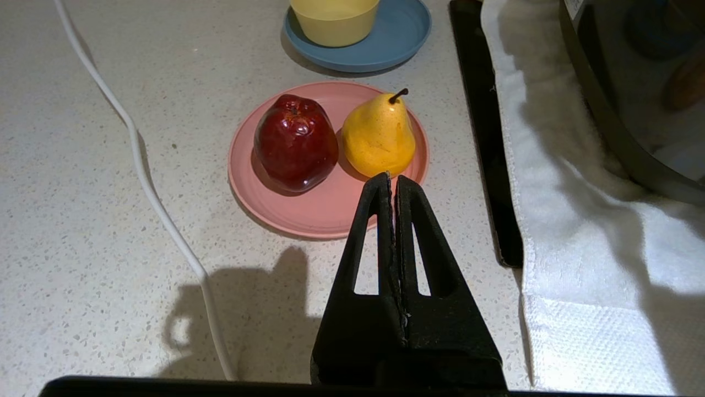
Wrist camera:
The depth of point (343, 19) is 0.440 m.
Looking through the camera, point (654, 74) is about 0.302 m away.
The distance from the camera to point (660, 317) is 0.289 m.
